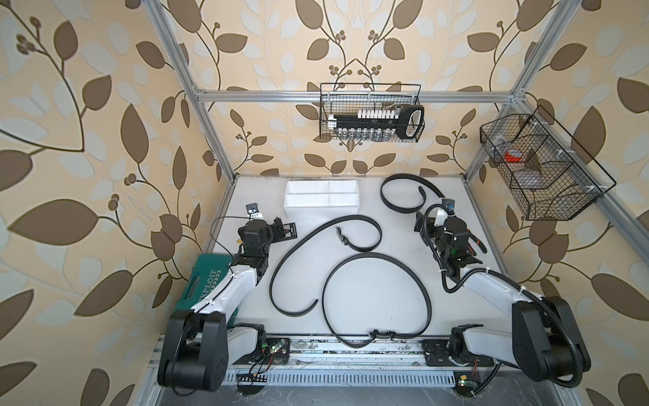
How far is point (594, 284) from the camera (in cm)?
67.0
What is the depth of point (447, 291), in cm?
61.9
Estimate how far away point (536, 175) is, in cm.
81.1
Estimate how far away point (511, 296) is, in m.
0.48
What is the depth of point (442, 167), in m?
1.23
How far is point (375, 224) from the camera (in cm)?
103.4
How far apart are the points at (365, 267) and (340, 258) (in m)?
0.10
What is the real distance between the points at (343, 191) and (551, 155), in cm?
74.6
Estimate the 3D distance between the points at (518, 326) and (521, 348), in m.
0.04
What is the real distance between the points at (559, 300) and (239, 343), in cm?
64.8
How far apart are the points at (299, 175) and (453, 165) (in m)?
0.76
